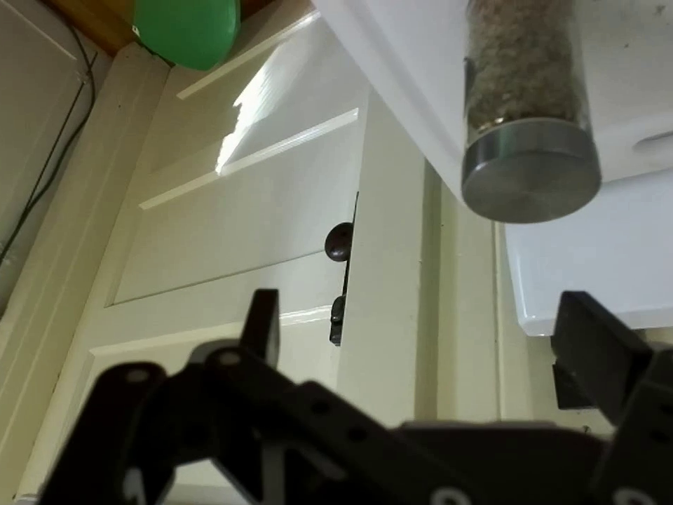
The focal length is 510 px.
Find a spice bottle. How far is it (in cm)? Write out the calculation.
Pixel: (531, 176)
Edge pixels: (465, 111), (587, 111)
Size in the image = 587 − 465 = 122 px
Physical size ≈ 3.9 cm
Distance from the camera = focal length × physical size / size in the image = 510 × 3.9 / 122 = 16.3 cm
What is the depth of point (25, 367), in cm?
108.9
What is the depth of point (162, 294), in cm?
102.3
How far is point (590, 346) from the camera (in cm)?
13.9
